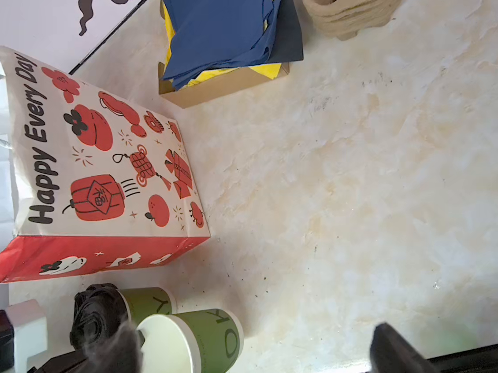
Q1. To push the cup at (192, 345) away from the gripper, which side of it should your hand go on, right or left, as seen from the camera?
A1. Right

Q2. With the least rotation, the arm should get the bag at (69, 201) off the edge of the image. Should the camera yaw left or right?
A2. Right

